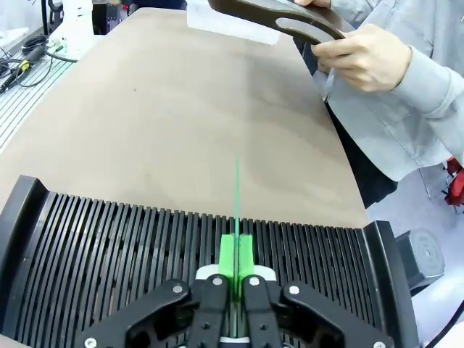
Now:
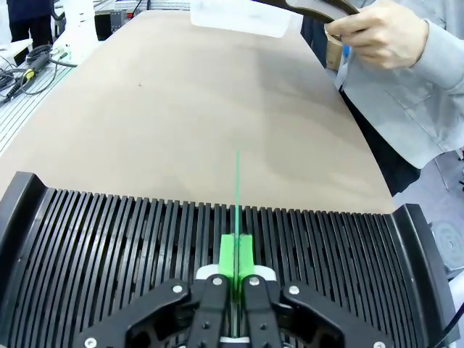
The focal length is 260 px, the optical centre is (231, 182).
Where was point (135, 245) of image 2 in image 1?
[131, 248]
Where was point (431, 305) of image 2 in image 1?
[392, 313]
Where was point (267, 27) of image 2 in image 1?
[260, 33]
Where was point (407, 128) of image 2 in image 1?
[387, 145]
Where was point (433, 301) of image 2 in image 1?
[394, 310]
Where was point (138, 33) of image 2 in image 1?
[135, 32]
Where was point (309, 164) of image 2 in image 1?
[289, 178]
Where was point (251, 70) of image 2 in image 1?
[242, 79]
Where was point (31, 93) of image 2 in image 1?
[26, 86]
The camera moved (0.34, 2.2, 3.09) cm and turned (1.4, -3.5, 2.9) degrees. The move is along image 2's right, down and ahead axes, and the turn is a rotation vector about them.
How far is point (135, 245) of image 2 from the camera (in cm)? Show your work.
Match in image 1: (131, 248)
Lens distortion: too large to triangulate
Depth: about 21.8 cm
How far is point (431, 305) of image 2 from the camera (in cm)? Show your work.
Match in image 1: (392, 313)
Lens distortion: too large to triangulate
Depth: about 18.9 cm
